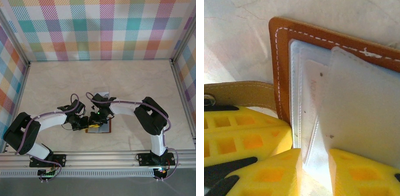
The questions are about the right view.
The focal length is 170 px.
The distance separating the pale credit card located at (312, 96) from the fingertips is 3.5 centimeters.
